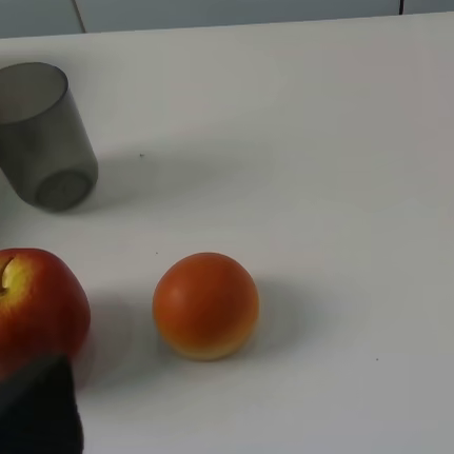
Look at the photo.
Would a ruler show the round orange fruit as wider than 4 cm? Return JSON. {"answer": true}
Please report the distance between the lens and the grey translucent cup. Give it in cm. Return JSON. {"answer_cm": 45.5}
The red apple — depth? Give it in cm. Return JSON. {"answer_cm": 36.4}
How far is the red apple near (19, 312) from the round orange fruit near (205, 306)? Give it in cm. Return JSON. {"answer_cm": 10.3}
